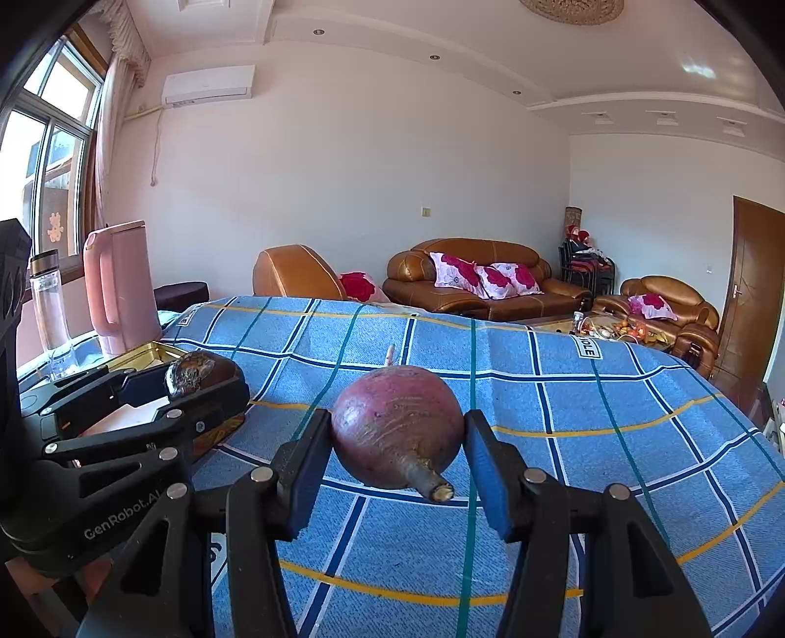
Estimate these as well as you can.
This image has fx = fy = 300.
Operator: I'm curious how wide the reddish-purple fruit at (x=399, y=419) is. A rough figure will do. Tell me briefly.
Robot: roughly 5 cm
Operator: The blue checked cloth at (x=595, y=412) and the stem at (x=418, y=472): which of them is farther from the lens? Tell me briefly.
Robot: Probably the blue checked cloth.
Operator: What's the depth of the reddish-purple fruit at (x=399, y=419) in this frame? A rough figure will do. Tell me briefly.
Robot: I'd say 10 cm.
